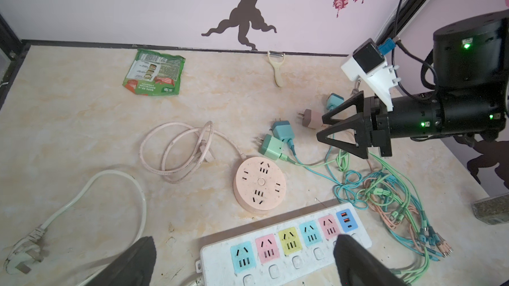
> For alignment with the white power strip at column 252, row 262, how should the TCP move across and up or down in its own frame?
It's 16mm right and 202mm down.
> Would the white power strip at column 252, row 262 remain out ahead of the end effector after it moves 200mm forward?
Nope
